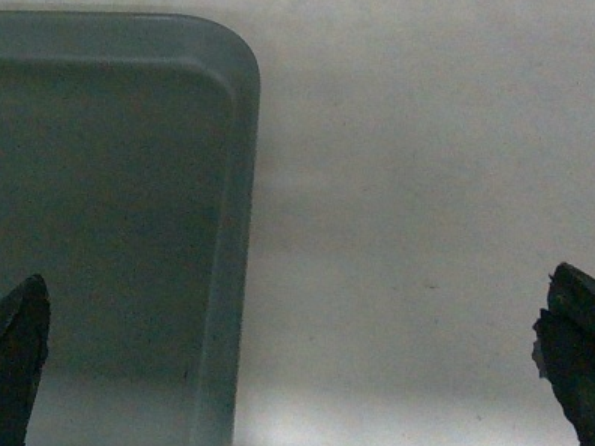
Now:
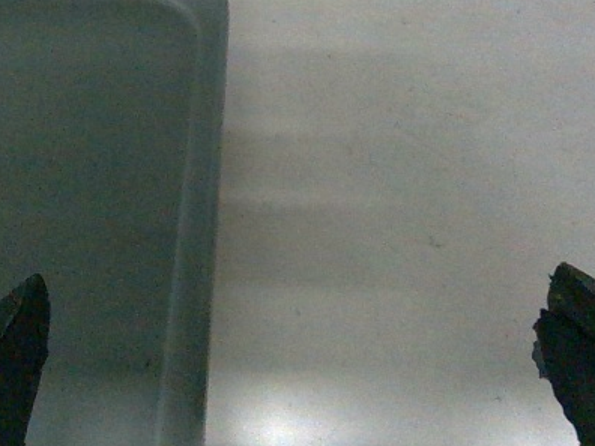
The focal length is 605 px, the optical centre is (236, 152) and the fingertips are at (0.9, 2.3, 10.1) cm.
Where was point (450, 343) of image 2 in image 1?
[440, 369]
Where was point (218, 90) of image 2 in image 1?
[250, 151]
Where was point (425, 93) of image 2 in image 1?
[426, 158]
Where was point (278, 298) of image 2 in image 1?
[294, 330]
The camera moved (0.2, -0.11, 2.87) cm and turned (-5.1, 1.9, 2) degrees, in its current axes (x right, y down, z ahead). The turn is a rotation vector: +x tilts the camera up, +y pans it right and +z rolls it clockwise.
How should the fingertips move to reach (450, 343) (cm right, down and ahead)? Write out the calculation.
In image 1: (440, 369)
Lens distortion: small
With the camera's turn undone = (440, 369) rotated by (5.1, -1.9, -2) degrees = (419, 301)
Shift in y = 301 - 343 = -42 px
Pixels from centre = 301 - 152 = 149 px
Depth = (focal length × move down - pixels from centre × move ahead) / shift = (605 × (-0.11) - 149 × 2.87) / (-42) = (-66.55 - 427.63) / (-42) = -494.18 / (-42) = 11.8 cm
Right of the camera = (x - centre x) × depth / focal length = (450 - 236) × 11.8 / 605 = 4.2 cm
Down from the camera = (y - centre y) × depth / focal length = (343 - 152) × 11.8 / 605 = 3.7 cm
Offset = (right, down, depth) - fingertips = (4.2, 3.7, 11.8) - (0.9, 2.3, 10.1) = (3.3, 1.4, 1.7) cm
Between the fingers? no
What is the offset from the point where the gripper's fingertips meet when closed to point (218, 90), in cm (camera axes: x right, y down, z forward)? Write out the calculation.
In image 1: (250, 151)
Lens distortion: small, but the parallax is too slight for a reliable depth
Estimated depth ≈ 16.2 cm
Right of the camera = (x - centre x) × depth / focal length = (218 - 236) × 16.2 / 605 = -0.5 cm
Down from the camera = (y - centre y) × depth / focal length = (90 - 152) × 16.2 / 605 = -1.7 cm
Offset = (right, down, depth) - fingertips = (-0.5, -1.7, 16.2) - (0.9, 2.3, 10.1) = (-1.4, -4.0, 6.1) cm
Between the fingers? no
